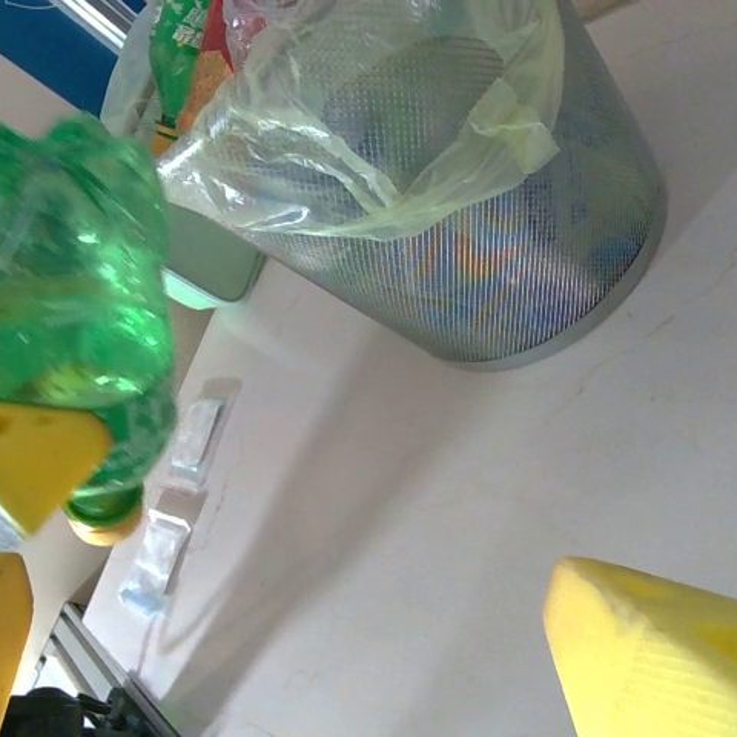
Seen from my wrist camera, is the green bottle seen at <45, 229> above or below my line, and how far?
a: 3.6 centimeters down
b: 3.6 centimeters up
b: 3.6 centimeters up
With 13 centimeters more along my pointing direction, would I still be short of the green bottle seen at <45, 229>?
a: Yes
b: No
b: No
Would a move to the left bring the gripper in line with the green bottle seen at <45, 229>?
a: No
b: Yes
b: Yes
